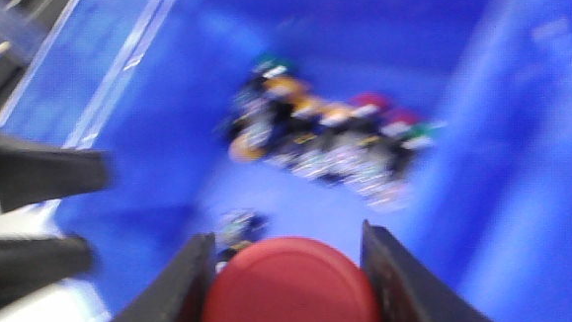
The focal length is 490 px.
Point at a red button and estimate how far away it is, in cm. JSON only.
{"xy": [292, 315], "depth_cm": 9.4}
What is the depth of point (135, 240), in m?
0.592
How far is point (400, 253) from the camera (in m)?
0.098
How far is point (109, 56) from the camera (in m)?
0.947
